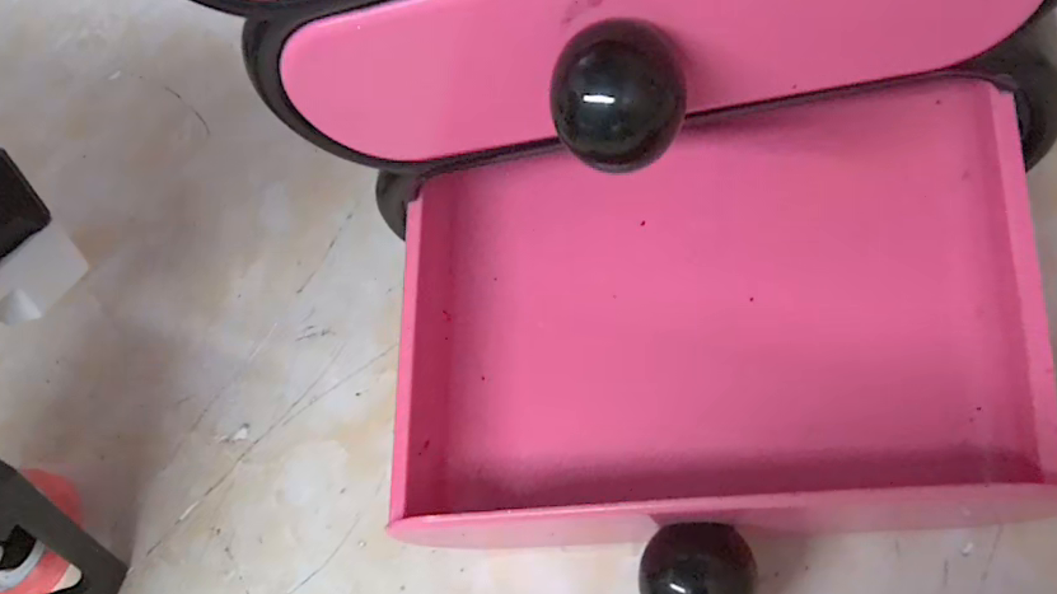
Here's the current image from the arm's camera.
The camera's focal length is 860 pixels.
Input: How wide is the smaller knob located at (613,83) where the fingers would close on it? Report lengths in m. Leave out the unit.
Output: 0.030
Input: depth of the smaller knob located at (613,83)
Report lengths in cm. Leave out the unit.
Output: 18.7
